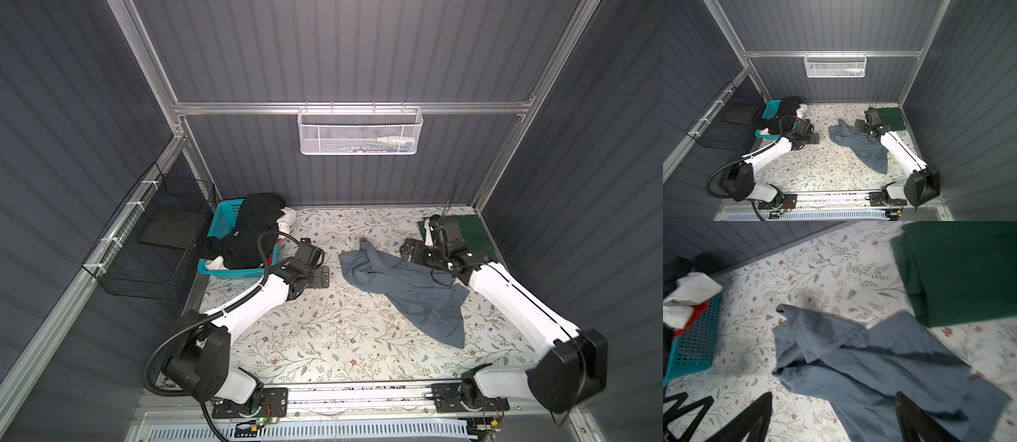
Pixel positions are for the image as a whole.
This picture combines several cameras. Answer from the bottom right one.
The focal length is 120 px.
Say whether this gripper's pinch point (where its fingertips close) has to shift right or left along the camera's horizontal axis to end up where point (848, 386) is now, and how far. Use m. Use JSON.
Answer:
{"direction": "right", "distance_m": 0.030}

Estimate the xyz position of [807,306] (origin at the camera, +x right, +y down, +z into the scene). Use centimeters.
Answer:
(-7.5, -5.9, 35.0)

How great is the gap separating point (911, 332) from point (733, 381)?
1.625 ft

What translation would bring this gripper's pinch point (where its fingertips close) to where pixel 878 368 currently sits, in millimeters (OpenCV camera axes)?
(90, 24, 153)

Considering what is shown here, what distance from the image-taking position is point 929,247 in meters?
0.241

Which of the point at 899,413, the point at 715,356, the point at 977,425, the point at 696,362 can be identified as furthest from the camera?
the point at 715,356

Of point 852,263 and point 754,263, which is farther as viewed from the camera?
point 754,263

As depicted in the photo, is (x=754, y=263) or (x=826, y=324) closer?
(x=826, y=324)

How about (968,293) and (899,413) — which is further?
(968,293)

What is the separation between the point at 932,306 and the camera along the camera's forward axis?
0.713ft

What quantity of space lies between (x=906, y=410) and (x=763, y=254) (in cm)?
59.6

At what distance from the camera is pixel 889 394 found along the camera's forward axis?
0.768ft

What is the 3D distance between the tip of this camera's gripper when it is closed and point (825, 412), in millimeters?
224

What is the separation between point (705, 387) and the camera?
0.404 m

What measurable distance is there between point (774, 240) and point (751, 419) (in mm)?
530

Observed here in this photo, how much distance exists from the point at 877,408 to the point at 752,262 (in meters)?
0.598

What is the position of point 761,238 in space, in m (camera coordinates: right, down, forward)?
(-0.250, -0.292, 0.430)

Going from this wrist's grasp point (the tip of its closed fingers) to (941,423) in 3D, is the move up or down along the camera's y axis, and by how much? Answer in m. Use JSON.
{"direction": "down", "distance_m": 0.077}

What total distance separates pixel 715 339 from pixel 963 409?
2.231ft

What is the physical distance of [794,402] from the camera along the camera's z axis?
303 mm

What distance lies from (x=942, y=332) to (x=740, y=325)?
0.553 metres

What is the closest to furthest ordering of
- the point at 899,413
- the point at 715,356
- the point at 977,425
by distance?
the point at 899,413 → the point at 977,425 → the point at 715,356

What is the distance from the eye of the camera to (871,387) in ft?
0.804

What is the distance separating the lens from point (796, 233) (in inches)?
16.53

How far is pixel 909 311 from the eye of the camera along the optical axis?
0.879 feet

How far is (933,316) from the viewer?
0.215 metres

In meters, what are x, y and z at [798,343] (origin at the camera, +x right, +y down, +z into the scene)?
(-0.080, 0.032, 0.279)
